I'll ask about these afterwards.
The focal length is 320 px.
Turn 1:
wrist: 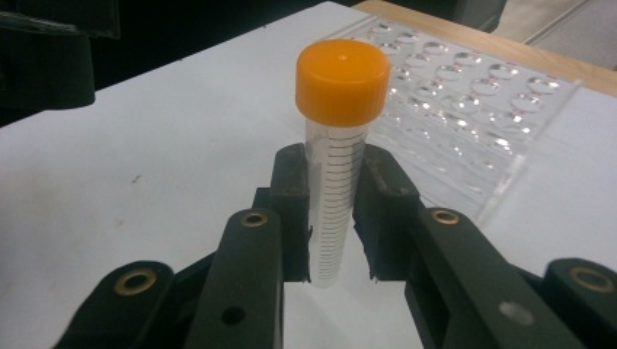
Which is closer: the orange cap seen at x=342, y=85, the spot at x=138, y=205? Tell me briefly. Closer: the orange cap seen at x=342, y=85
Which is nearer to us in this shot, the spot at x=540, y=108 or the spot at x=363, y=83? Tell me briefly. Closer: the spot at x=363, y=83
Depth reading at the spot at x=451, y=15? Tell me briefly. It's 130.2 cm away.
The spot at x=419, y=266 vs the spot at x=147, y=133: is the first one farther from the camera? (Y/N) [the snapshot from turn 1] N
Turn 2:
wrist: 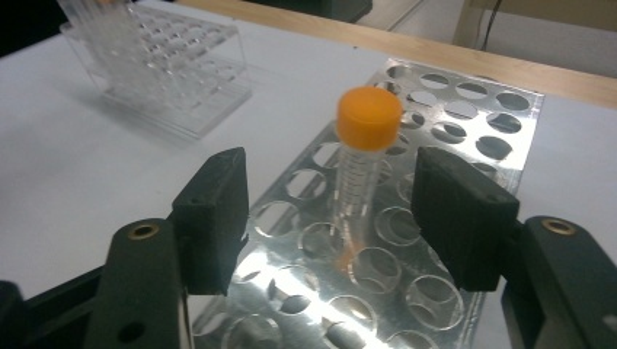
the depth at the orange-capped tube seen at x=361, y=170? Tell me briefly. I'd say 11.5 cm.
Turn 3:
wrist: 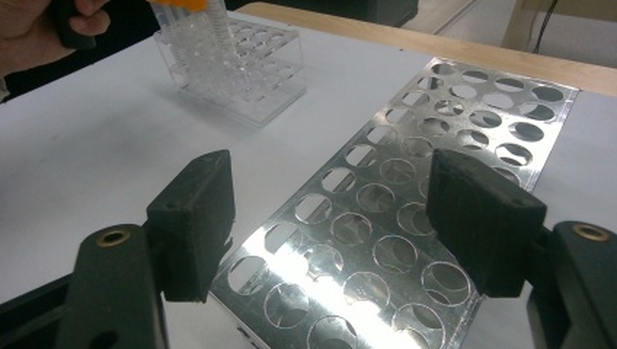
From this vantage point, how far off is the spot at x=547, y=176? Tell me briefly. I'd say 25.5 cm.
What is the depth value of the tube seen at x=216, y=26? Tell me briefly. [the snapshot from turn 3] 30.5 cm, roughly.
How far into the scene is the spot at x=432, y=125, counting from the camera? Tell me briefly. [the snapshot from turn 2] The camera is 17.7 cm from the spot at x=432, y=125.
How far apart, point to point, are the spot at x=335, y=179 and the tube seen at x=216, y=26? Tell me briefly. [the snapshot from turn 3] 22.0 cm or so.
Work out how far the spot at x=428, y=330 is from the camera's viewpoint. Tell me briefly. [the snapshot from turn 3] 12.1 cm or so.
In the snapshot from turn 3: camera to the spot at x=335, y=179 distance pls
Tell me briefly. It's about 17.9 cm away.
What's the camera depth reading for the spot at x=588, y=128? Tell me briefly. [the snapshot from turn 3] 28.6 cm, roughly.
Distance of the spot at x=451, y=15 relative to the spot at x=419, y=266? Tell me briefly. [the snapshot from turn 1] Around 151.9 cm, point to point.
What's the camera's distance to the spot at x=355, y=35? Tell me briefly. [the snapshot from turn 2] Its depth is about 45.6 cm.
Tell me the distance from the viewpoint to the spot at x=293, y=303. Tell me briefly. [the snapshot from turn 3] Roughly 13.4 cm from the viewpoint.
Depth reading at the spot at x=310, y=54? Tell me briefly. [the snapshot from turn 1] Roughly 6.6 cm.
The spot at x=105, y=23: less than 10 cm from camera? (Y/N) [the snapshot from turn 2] N
